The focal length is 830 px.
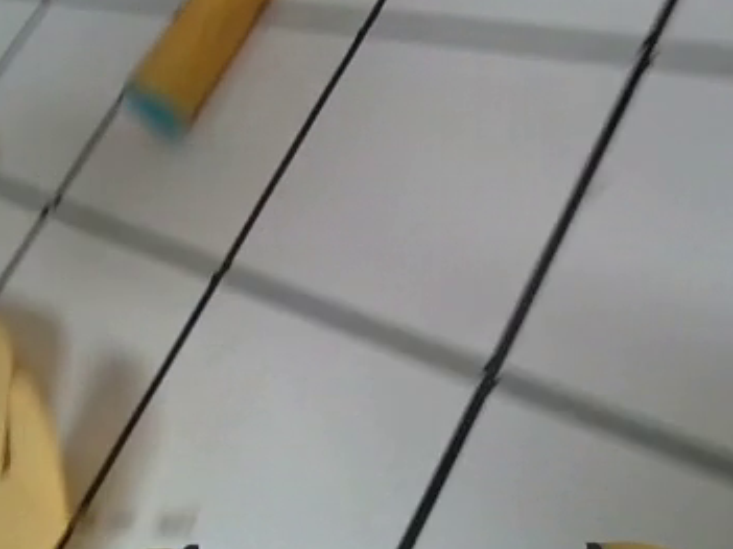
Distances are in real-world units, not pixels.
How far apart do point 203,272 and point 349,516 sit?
0.10 m

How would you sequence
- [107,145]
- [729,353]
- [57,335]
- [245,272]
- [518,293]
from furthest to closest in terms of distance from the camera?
1. [107,145]
2. [57,335]
3. [245,272]
4. [518,293]
5. [729,353]

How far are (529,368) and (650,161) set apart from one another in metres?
0.06

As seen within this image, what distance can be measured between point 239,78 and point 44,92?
0.11 metres

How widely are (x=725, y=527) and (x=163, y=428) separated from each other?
0.503ft

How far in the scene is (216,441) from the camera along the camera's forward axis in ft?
0.76

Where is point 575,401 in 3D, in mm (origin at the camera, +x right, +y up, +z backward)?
(48, -29, -190)

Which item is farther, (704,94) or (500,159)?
(500,159)

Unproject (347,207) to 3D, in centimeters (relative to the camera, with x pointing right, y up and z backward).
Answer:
(-0.6, 2.0, -24.9)

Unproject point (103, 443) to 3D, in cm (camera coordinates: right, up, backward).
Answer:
(-8.0, -5.2, -25.1)

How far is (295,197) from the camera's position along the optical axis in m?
0.26

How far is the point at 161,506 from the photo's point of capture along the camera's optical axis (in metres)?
0.23

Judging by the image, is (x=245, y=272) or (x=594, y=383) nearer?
(x=594, y=383)

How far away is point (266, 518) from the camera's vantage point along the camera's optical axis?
21.3 centimetres

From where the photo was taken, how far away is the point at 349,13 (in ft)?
0.95

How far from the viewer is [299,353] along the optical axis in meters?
0.23

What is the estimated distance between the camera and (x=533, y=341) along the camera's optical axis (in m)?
0.20

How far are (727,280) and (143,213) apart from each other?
0.19 m

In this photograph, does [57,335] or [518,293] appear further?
[57,335]

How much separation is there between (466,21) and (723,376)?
14.1cm

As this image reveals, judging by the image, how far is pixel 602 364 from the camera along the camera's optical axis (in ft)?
0.62

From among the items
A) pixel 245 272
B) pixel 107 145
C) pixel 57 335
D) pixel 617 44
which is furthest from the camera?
pixel 107 145

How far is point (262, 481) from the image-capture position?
219mm
